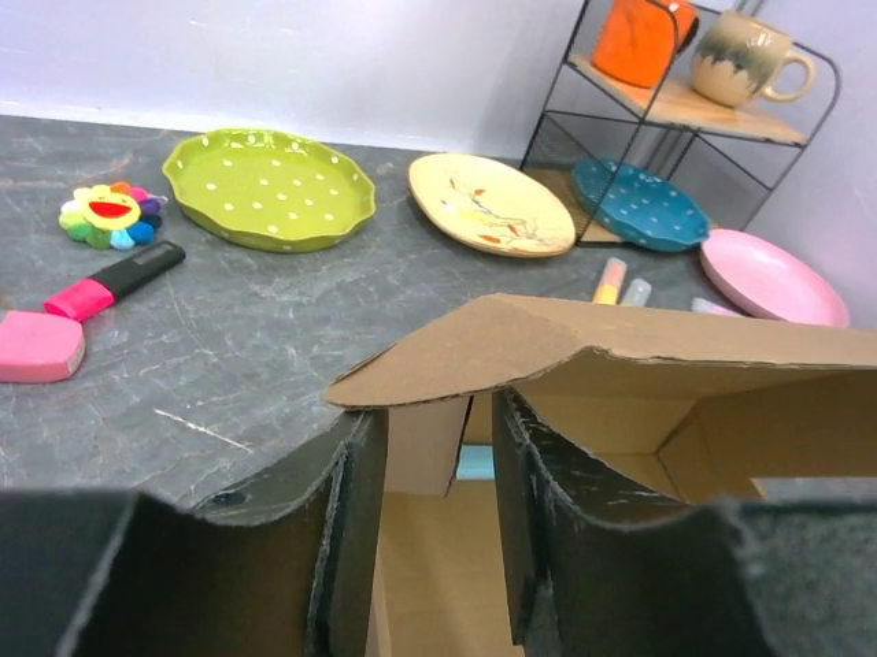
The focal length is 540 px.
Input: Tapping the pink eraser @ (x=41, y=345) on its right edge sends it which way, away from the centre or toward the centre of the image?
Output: away from the centre
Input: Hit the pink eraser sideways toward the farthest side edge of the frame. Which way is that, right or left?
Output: right
